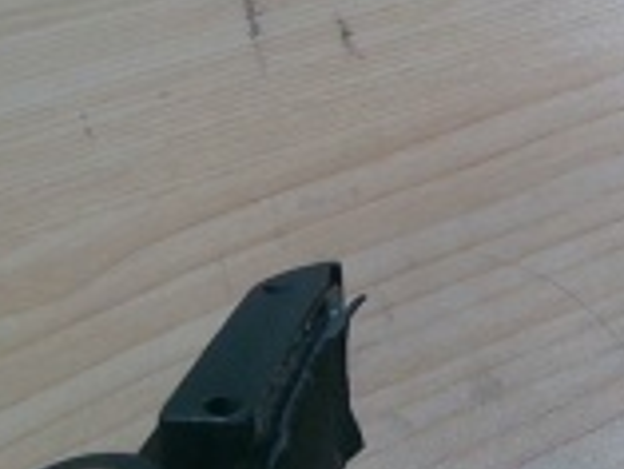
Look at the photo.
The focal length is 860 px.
Prompt: What's the 3D distance the spot at (208, 315) to the spot at (125, 81)? A rough figure will do.
Response: 8 cm.

Prompt: Tell me how far into the scene the spot at (208, 315) sits, measured from the camera. A rough figure will do.
Response: 17 cm.

Prompt: Depth difference? the spot at (125, 81) vs. the spot at (355, 315). A rough figure will do.
Response: 6 cm.

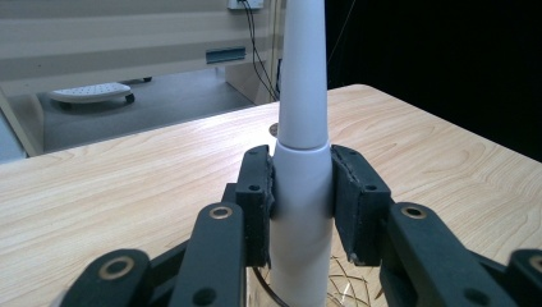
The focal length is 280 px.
Prompt: What's the 3D distance the spot at (22, 115) to the spot at (196, 152)? A rough figure will do.
Response: 120 cm.

Prompt: Tell me how far into the scene the spot at (482, 283) sits, measured from the camera. A rough figure will do.
Response: 5 cm.

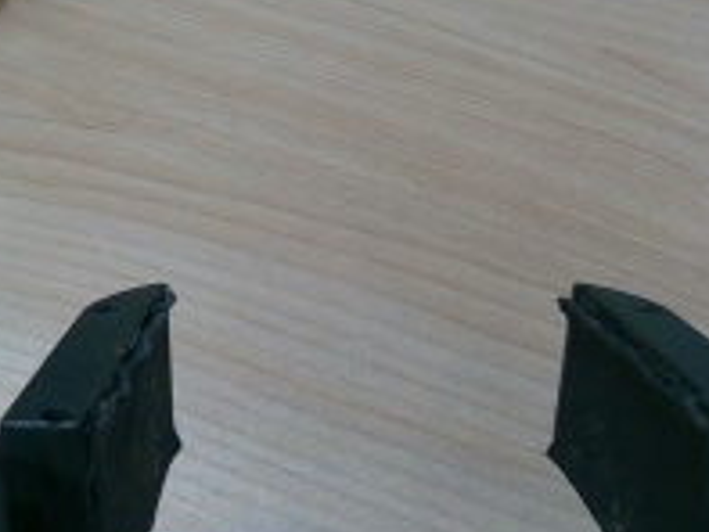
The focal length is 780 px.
Prompt: What's the 3D distance the spot at (354, 523) to the spot at (386, 274)? A rough figure will do.
Response: 6 cm.

Prompt: Tell me how far into the scene the spot at (354, 523) sits, measured from the camera. A rough figure will do.
Response: 16 cm.

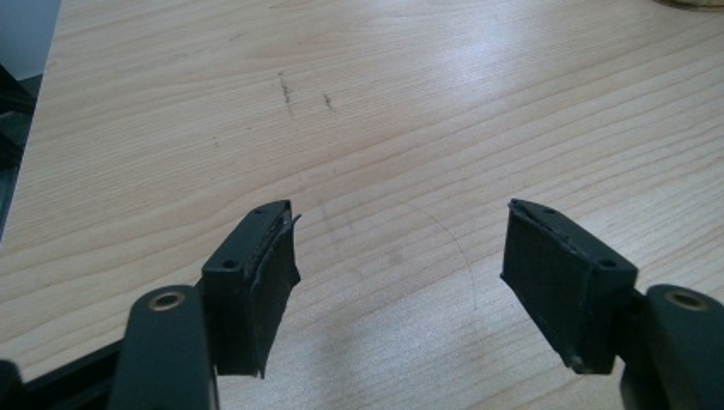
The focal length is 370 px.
Prompt: What's the 3D distance the spot at (470, 323) to the spot at (665, 123)? A rough figure will do.
Response: 14 cm.

Prompt: Tell me how far into the scene the spot at (388, 117) sits, measured from the camera. A rough figure will do.
Response: 19 cm.

